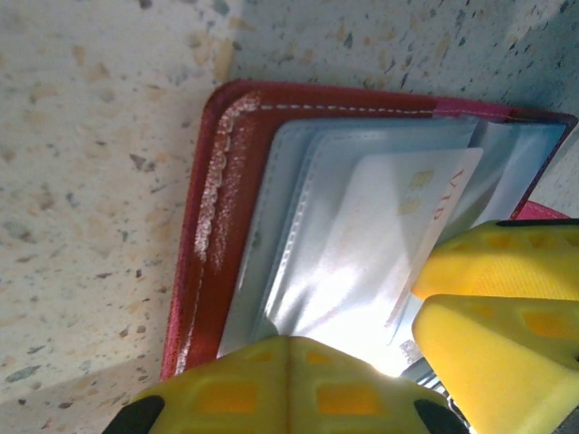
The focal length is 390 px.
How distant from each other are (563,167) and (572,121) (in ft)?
0.204

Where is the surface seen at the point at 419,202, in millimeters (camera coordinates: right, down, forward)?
(33, -4, 99)

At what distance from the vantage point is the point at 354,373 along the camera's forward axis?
0.071 meters

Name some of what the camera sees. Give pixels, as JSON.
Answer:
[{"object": "clear pocket", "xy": [322, 235]}]

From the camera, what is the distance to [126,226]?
0.196ft

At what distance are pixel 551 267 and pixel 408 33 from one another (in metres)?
0.088

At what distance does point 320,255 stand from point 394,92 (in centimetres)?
3.8

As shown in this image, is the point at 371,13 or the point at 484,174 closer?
the point at 371,13

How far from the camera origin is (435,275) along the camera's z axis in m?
0.129

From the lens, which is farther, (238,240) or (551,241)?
(551,241)

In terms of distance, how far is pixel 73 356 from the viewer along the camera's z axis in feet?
0.220

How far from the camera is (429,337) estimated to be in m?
0.107

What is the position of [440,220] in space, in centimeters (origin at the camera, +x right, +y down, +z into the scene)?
(4.5, 0.1, 11.6)

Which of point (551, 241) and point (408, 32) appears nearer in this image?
point (408, 32)

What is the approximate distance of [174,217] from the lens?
0.065 meters

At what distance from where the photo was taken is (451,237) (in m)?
0.133

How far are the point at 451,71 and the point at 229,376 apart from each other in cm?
8.3

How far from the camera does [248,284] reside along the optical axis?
7.5cm
